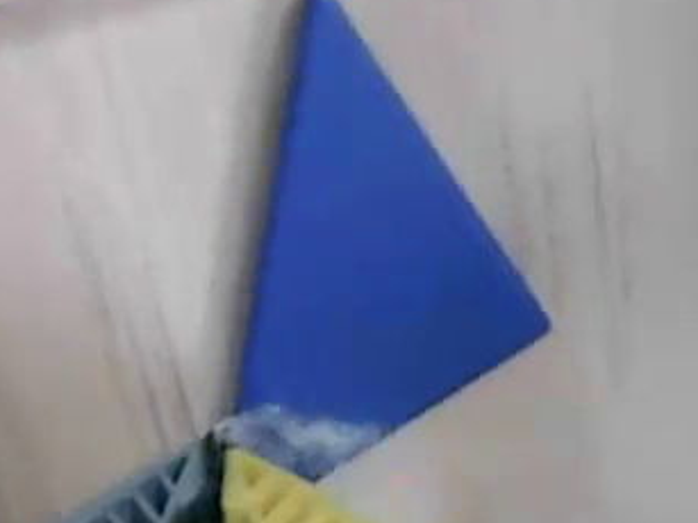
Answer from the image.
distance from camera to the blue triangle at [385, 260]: 12.3 cm
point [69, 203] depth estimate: 12.1 cm
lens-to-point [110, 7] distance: 11.6 cm
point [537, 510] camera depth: 13.2 cm
